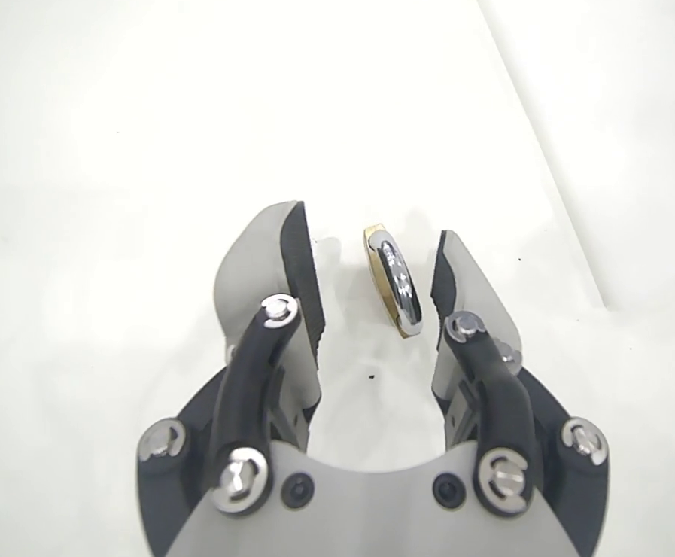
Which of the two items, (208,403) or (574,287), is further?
(574,287)

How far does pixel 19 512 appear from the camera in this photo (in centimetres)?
18.6

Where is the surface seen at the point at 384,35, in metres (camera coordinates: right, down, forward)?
(0.023, -0.120, 0.165)

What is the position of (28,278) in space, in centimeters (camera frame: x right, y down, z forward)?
(-14.8, 0.0, 18.2)

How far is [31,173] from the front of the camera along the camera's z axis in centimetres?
18.1

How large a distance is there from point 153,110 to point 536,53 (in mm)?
192

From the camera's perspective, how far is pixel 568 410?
6.46 inches

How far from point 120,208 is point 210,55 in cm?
8.6

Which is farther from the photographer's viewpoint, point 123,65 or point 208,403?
point 123,65

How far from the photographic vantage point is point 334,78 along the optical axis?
0.168 meters

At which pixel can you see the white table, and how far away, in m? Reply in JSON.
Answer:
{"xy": [138, 70], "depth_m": 0.176}

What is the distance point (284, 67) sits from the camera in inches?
6.68

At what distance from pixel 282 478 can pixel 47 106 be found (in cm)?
21.3

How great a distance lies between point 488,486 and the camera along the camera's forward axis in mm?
58

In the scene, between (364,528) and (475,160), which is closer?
(364,528)

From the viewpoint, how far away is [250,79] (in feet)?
0.562

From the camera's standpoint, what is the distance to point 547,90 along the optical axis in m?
0.158
